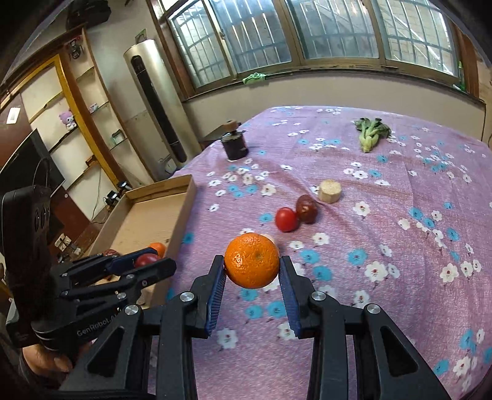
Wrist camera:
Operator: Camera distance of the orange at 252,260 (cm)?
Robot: 10.8 cm
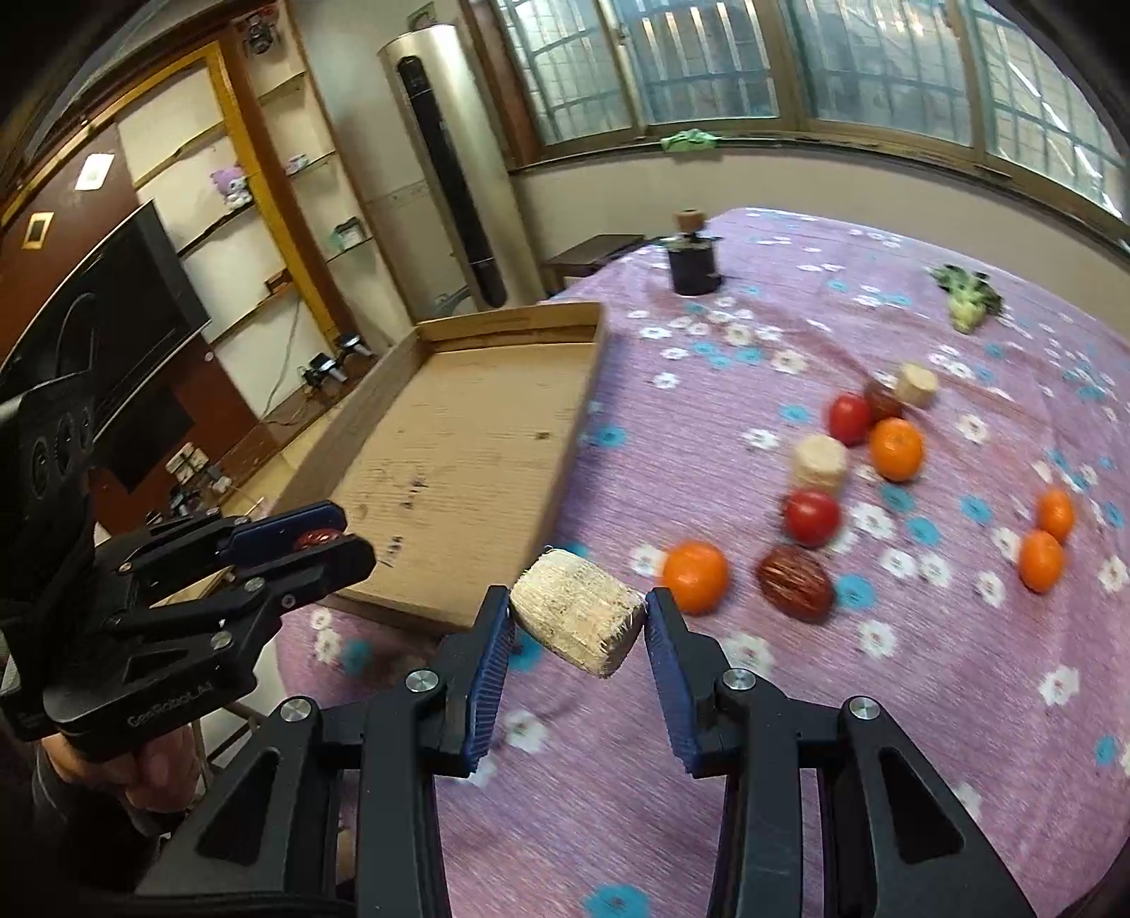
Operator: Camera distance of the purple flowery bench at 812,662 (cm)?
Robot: 16.3 cm
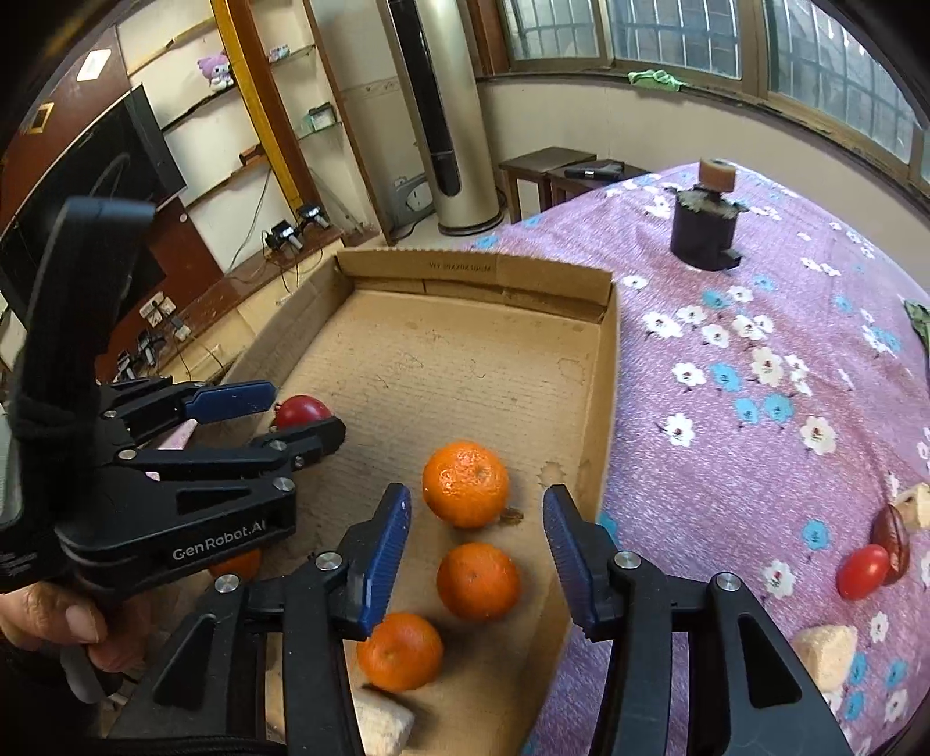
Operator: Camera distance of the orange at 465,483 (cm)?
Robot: 13.7 cm
